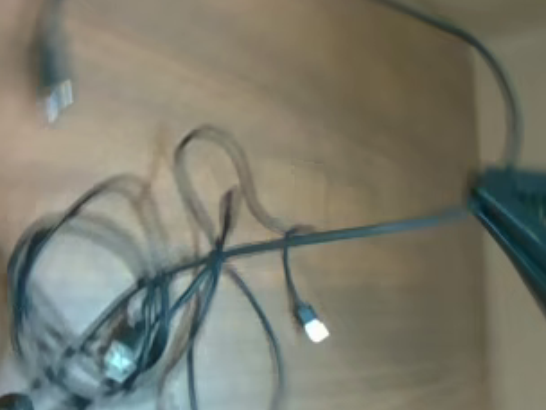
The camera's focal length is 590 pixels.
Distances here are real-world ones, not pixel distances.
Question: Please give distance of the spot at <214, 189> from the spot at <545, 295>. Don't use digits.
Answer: Twenty-three centimetres

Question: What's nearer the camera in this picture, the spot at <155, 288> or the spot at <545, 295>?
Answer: The spot at <545, 295>

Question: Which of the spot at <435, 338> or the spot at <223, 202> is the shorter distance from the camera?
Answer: The spot at <223, 202>

